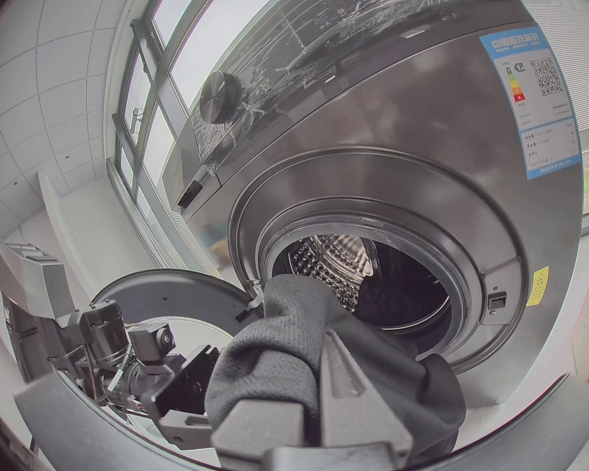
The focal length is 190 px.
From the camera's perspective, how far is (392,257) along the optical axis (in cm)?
47.6

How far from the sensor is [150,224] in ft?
9.789

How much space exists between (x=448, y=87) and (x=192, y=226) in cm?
44.5

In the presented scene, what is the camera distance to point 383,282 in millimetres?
494

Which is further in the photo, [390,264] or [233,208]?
[390,264]

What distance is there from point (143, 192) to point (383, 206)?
3008 mm

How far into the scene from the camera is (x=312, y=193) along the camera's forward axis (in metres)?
0.191

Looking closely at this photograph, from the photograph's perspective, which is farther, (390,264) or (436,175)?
(390,264)

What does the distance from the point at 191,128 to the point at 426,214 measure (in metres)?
0.314

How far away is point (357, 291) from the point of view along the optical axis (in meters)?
0.537

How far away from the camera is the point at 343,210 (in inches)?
7.32

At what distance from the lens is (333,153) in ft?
0.499

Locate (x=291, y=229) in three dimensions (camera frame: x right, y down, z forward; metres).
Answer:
(-0.003, -0.008, 0.232)

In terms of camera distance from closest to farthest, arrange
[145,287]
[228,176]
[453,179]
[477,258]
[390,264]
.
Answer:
[453,179], [477,258], [228,176], [145,287], [390,264]

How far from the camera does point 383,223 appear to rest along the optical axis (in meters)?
0.166

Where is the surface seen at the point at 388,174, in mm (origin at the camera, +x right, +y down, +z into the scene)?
(78, -51, 140)

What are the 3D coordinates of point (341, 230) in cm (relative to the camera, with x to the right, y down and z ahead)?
(5.0, -0.5, 19.2)

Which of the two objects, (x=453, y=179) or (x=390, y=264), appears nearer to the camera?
(x=453, y=179)

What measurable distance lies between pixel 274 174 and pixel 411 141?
0.454 feet

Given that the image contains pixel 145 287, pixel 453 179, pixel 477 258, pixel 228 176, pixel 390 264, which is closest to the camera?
pixel 453 179

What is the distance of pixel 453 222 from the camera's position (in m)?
0.130

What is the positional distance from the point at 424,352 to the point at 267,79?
1.352 feet

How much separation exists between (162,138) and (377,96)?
2.128 m
